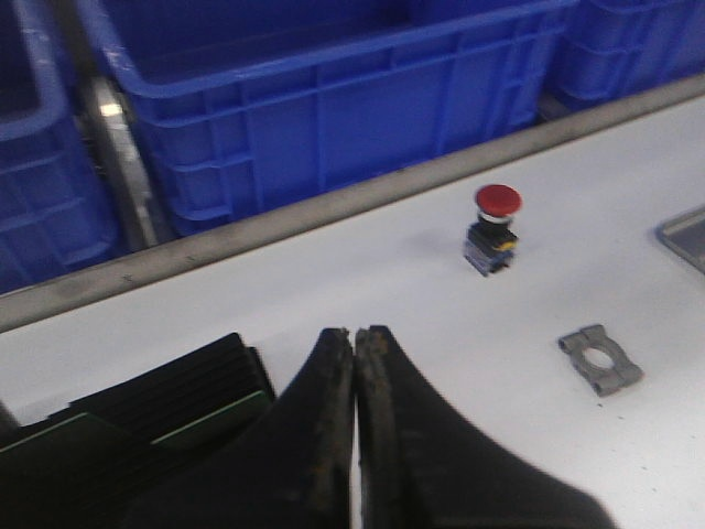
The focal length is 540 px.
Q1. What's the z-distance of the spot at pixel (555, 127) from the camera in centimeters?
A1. Close to 63.3 cm.

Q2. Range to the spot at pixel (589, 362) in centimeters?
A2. I'd say 41.3 cm.

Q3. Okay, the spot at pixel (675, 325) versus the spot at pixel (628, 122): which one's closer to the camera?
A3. Going with the spot at pixel (675, 325).

